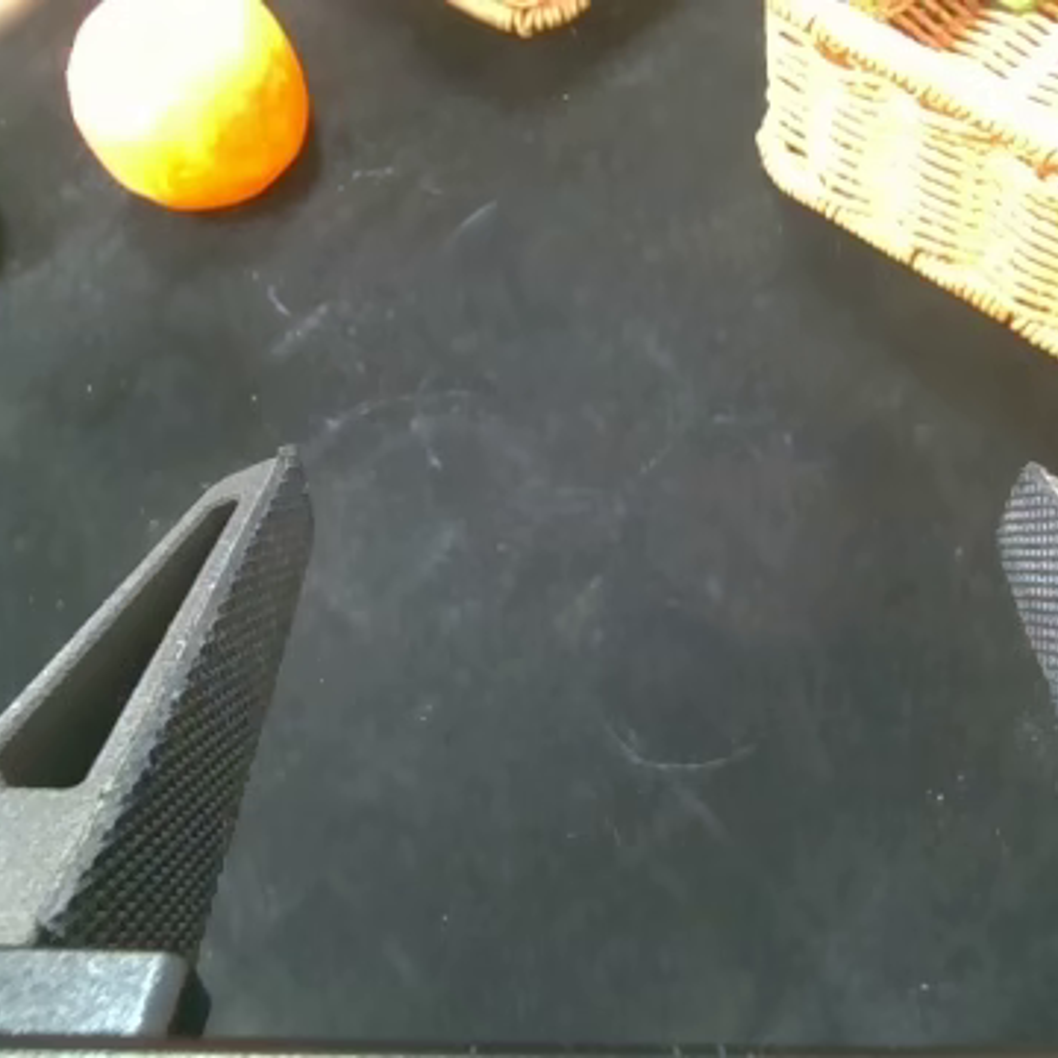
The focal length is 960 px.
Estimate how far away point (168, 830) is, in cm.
8.7
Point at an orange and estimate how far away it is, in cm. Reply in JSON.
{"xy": [189, 98], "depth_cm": 29.3}
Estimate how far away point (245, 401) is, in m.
0.302
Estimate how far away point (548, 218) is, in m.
0.303
